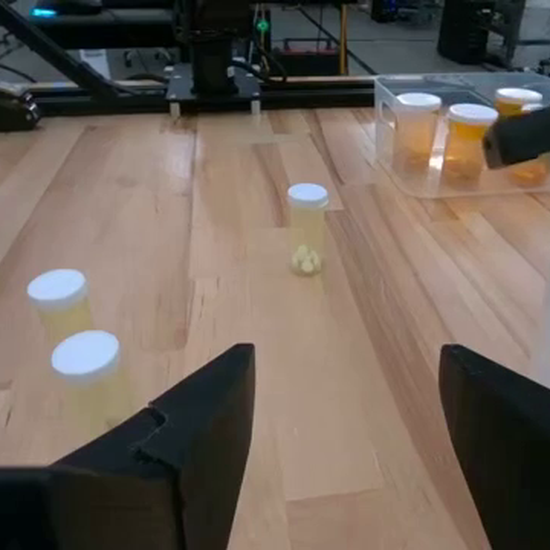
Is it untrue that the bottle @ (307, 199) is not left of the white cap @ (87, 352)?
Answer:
no
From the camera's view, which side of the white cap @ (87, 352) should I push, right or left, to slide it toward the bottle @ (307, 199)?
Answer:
left
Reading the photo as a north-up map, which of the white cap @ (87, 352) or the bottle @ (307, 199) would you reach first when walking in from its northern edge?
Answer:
the bottle
